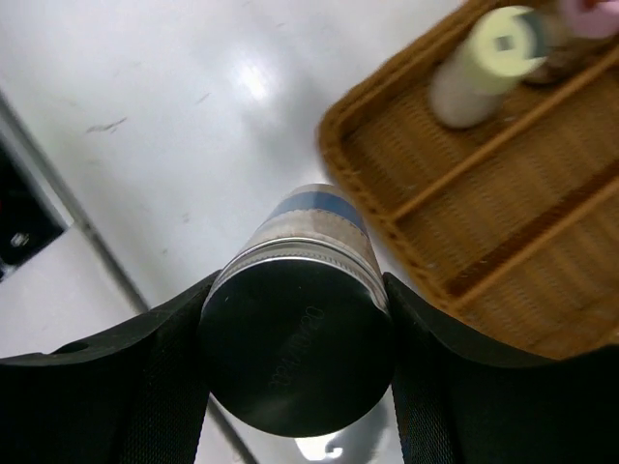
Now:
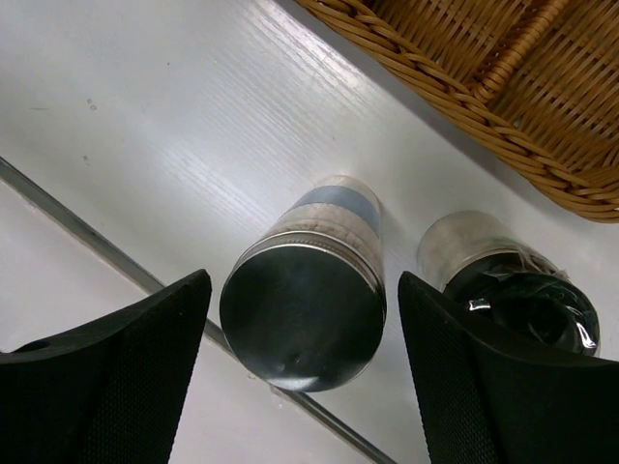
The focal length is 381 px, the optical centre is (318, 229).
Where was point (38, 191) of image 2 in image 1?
[114, 263]
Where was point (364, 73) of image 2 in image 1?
[383, 257]
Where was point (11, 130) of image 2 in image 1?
[115, 214]
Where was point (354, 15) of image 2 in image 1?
[393, 238]
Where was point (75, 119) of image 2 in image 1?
[170, 223]
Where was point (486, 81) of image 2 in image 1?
[460, 299]
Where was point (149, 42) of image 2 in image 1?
[246, 192]
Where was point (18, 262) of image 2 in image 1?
[70, 312]
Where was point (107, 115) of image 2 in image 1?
[195, 228]
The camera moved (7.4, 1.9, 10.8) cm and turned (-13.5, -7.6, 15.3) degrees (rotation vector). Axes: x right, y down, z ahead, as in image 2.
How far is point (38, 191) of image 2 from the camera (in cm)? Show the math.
In image 1: (114, 263)
Lens distortion: small
Corrected for the turn = (114, 263) rotated by (13.5, 7.6, -15.3) degrees = (179, 217)
Shift in x = 179 - 38 = 141 px
Pixels from centre = 179 - 318 = -139 px
Depth = (focal length * move right - pixels from centre * move ahead) / shift = (381 * 7.4 - (-139) * 10.8) / 141 = (2819.4 - (-1501.2)) / 141 = 4320.6 / 141 = 30.6 cm
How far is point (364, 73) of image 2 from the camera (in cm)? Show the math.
In image 1: (383, 257)
Lens distortion: small
Corrected for the turn = (383, 257) rotated by (13.5, 7.6, -15.3) degrees = (431, 141)
Shift in y = 141 - 73 = 68 px
Pixels from centre = 141 - 229 = -88 px
Depth = (focal length * move down - pixels from centre * move ahead) / shift = (381 * 1.9 - (-88) * 10.8) / 68 = (723.9 - (-950.4)) / 68 = 1674.3 / 68 = 24.6 cm
